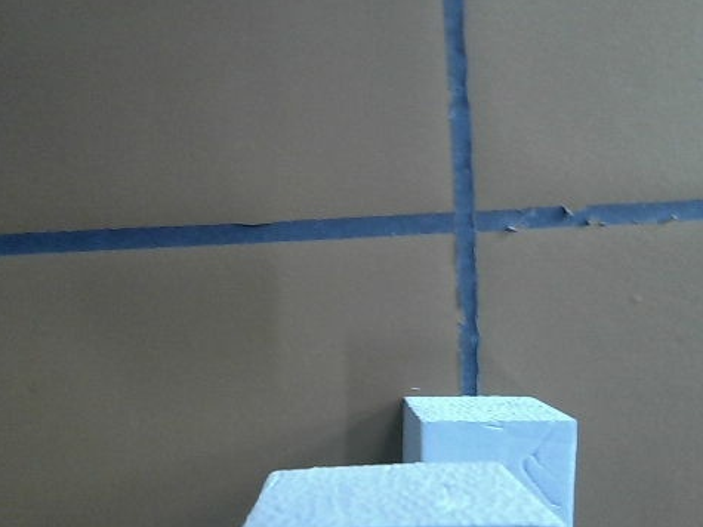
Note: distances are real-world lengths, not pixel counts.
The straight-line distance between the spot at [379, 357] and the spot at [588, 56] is 170 millimeters.
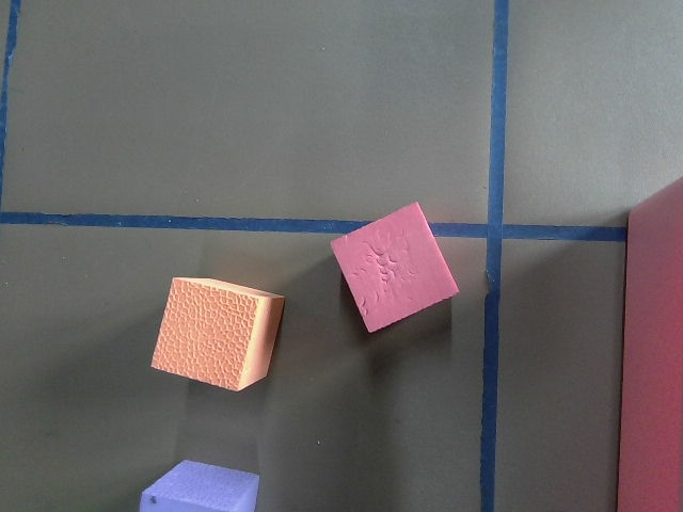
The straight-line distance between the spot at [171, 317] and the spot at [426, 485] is 208 millimeters.
